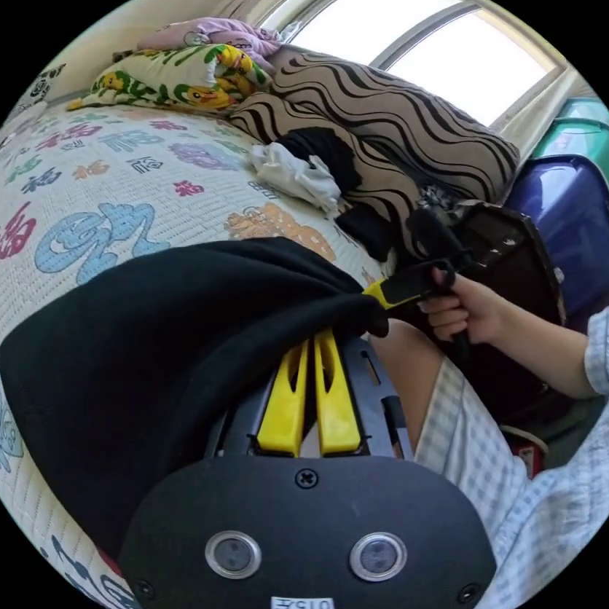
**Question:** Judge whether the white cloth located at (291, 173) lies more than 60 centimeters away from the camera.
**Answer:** nope

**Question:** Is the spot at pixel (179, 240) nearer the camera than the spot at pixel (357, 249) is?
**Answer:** yep

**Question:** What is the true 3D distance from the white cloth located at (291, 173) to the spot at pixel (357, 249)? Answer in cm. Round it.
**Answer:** 26 centimeters

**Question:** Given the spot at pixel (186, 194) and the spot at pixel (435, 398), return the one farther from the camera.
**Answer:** the spot at pixel (186, 194)

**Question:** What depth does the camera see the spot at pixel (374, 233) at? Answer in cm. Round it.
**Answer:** 61 centimeters

